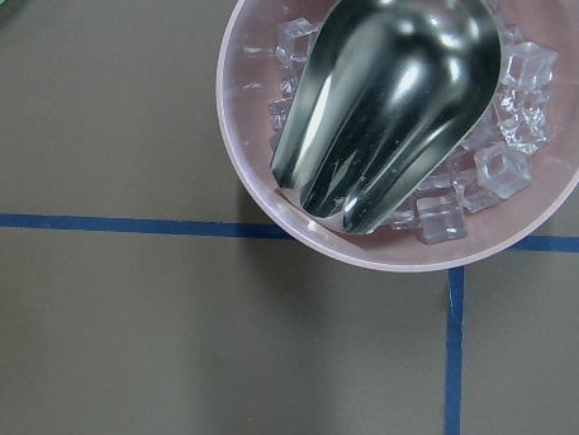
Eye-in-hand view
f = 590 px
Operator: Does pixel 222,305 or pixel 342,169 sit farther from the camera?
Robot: Pixel 222,305
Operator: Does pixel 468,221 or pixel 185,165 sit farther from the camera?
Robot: Pixel 185,165
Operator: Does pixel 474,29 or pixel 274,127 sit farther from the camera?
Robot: Pixel 274,127
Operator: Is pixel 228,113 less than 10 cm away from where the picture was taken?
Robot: Nope
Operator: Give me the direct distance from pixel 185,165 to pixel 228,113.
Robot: 10.3 cm
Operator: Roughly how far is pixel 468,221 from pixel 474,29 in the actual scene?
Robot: 11.0 cm
